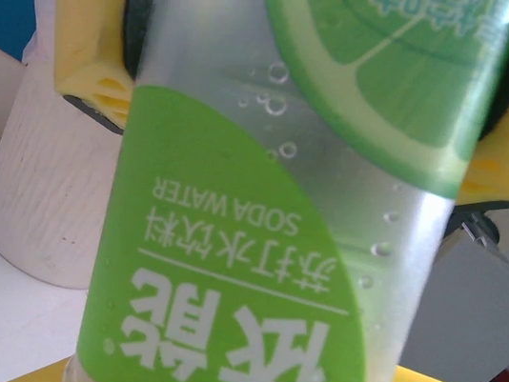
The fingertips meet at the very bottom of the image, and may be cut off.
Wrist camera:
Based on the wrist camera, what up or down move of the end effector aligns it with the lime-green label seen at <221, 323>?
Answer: up: 3.7 cm
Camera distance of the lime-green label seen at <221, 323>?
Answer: approx. 5.3 cm
